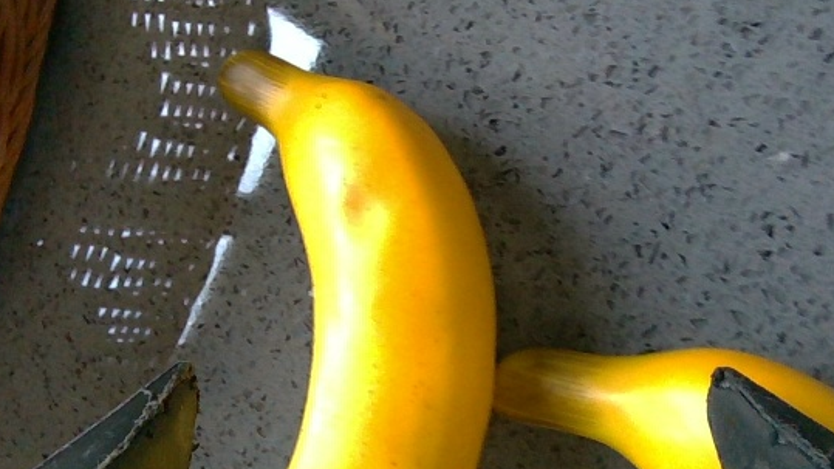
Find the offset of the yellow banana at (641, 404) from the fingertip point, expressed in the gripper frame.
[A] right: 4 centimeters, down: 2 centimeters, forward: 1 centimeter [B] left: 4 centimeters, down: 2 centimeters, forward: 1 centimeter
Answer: A
